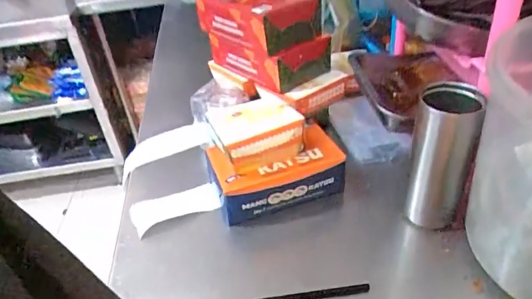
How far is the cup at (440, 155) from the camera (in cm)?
54.3
